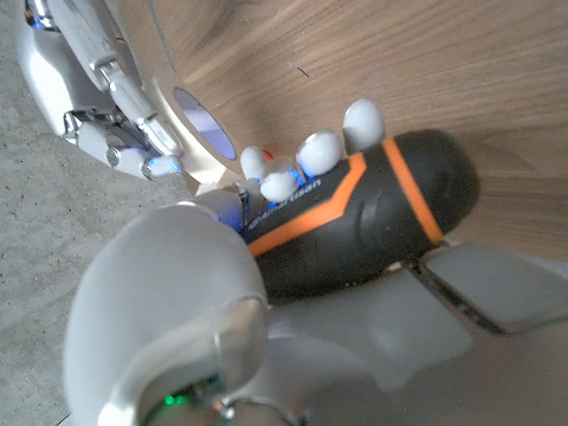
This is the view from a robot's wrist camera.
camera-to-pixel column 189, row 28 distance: 46.1 cm
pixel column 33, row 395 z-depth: 65.4 cm
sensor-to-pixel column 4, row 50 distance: 55.3 cm
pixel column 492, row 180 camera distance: 22.7 cm
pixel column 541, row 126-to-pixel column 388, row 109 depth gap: 7.3 cm
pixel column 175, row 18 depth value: 48.2 cm
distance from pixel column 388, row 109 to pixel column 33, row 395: 101.5 cm
